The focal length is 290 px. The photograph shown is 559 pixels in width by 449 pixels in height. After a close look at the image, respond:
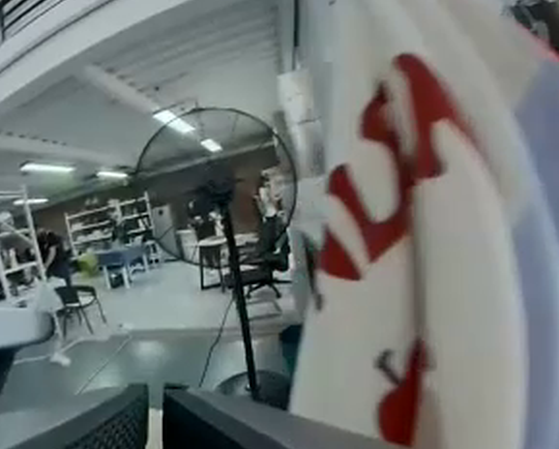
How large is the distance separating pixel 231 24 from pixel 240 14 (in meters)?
0.148

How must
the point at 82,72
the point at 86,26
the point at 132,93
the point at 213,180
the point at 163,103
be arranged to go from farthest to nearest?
1. the point at 163,103
2. the point at 132,93
3. the point at 82,72
4. the point at 86,26
5. the point at 213,180

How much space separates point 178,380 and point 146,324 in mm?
1728

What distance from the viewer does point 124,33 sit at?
67.47 inches

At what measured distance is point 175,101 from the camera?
12.478ft

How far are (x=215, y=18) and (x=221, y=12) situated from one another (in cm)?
8.1

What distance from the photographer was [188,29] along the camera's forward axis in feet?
7.802

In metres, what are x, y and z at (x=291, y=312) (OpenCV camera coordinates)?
(0.147, 0.891, 3.033)

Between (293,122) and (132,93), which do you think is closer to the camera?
(293,122)

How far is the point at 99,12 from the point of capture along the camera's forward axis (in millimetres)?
1614

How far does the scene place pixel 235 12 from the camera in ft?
7.787

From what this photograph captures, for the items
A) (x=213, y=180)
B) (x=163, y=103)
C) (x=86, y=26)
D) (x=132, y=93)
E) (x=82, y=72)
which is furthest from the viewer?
(x=163, y=103)

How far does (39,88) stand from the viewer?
180.0 cm

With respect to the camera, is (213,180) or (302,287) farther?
(302,287)

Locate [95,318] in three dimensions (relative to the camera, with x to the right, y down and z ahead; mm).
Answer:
(-2326, 1266, 3167)

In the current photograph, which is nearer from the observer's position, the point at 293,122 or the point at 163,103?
the point at 293,122

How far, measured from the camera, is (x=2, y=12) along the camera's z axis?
1.708 m

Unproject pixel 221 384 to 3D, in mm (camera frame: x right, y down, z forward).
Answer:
(-251, 830, 1393)

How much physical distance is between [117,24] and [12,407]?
269.5 cm

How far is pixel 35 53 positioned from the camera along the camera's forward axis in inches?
63.80

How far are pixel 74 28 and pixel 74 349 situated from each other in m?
2.637

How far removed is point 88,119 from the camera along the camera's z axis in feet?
10.854

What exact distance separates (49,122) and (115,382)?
3509 mm
